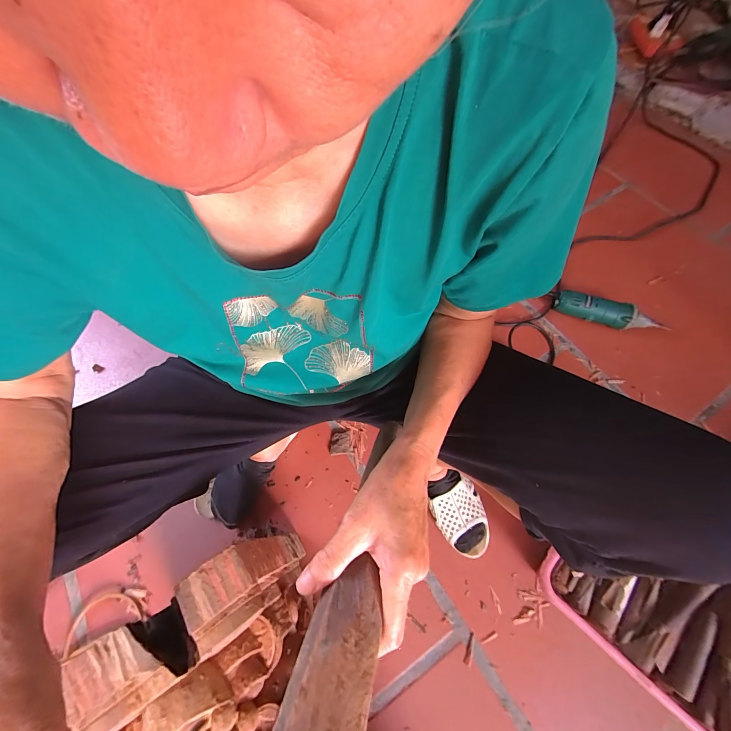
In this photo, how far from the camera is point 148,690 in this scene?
10.86 inches

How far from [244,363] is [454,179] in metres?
0.252

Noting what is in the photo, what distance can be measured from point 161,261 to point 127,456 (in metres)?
0.215

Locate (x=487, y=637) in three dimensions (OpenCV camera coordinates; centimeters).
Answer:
(19.2, 42.9, 51.4)

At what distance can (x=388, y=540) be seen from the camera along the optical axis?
0.232 metres

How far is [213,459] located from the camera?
1.254ft

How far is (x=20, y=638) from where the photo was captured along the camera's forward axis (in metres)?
0.186

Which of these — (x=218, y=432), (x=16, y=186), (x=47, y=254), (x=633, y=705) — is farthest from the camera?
(x=633, y=705)

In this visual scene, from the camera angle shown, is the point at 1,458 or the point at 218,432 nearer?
the point at 1,458

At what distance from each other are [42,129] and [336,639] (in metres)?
0.322

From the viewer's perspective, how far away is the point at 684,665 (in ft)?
1.526

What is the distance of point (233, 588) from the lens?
30.1 cm

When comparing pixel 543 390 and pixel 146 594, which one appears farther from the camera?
pixel 146 594

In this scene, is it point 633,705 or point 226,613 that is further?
point 633,705

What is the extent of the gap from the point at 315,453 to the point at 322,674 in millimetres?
452

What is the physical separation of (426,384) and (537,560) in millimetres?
432

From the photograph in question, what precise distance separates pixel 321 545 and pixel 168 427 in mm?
339

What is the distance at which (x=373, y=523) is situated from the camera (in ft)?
0.779

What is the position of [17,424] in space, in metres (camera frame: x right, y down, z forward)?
(-0.282, 0.048, 0.265)

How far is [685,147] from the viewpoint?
2.803 feet

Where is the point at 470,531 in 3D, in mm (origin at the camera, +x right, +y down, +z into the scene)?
(173, 274, 539)

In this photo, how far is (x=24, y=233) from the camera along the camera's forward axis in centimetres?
18.3

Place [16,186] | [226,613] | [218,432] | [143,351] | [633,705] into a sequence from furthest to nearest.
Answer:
[143,351]
[633,705]
[218,432]
[226,613]
[16,186]
